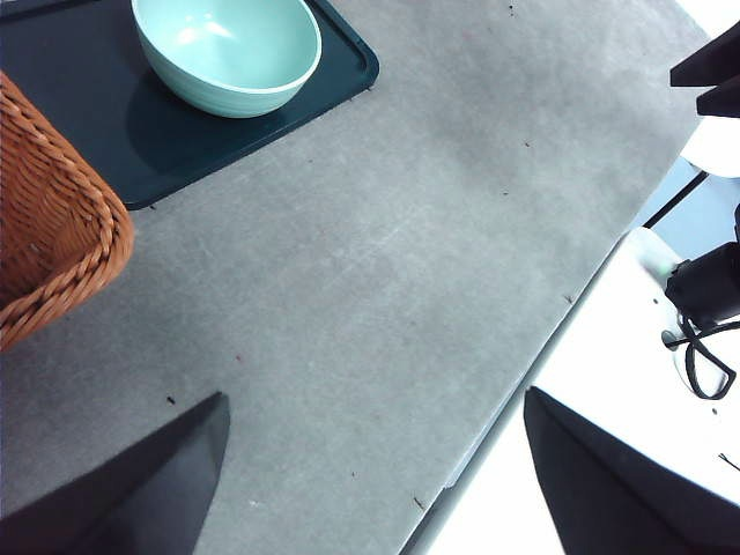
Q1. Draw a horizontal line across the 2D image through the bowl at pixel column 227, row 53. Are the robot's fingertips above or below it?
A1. below

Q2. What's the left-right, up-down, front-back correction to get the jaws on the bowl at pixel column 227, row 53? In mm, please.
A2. 116 mm left, 91 mm up, 330 mm forward

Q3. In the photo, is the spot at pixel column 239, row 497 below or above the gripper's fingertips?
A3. below

